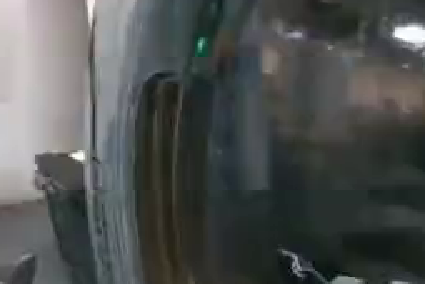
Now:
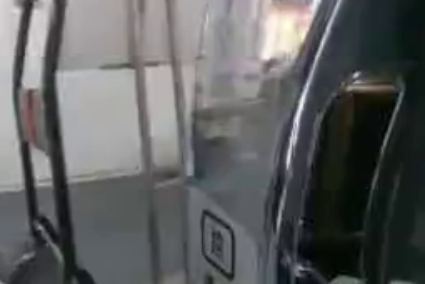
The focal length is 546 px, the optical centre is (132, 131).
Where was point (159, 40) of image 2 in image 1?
out of view
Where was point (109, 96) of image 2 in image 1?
out of view
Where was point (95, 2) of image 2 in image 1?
out of view
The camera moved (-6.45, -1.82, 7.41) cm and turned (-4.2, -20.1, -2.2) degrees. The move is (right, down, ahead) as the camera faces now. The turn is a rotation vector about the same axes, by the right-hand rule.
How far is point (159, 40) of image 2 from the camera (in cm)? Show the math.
Same point in image 1: out of view, so can't triangulate
Estimated depth ≈ 154.8 cm
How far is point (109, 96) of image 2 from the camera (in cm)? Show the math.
Same point in image 1: out of view, so can't triangulate
Estimated depth ≈ 326.6 cm
